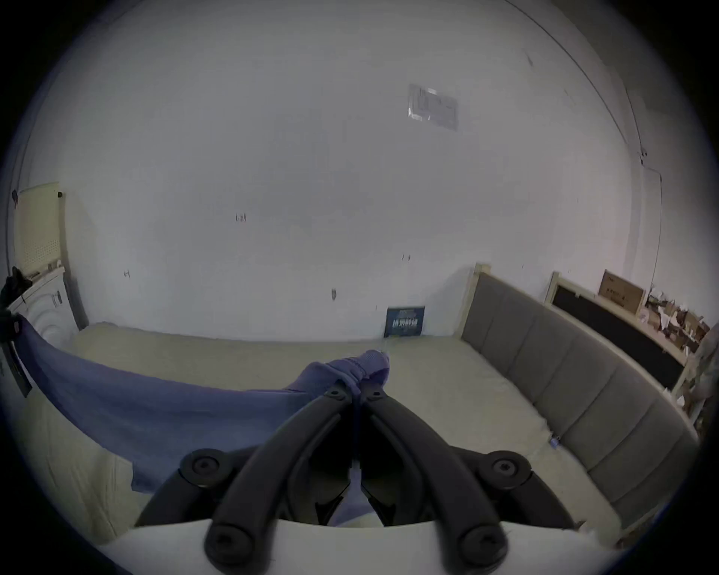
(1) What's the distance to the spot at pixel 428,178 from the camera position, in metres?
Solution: 0.689 metres.
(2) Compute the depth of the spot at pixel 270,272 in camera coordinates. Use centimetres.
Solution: 69.8 centimetres.
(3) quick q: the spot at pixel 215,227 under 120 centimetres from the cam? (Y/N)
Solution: Y.
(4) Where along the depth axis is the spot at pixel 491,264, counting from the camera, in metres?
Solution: 0.877 metres.
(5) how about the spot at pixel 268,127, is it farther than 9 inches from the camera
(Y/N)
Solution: Y.
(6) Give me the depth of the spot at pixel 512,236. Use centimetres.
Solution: 85.1 centimetres.
